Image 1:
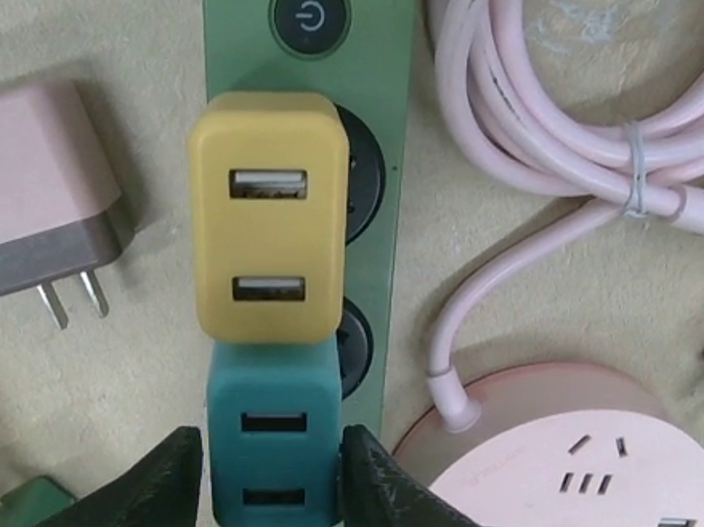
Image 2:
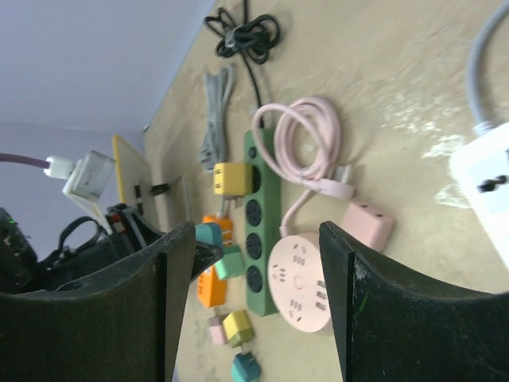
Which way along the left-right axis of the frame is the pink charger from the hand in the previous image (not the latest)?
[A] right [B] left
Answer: B
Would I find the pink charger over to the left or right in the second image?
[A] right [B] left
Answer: A
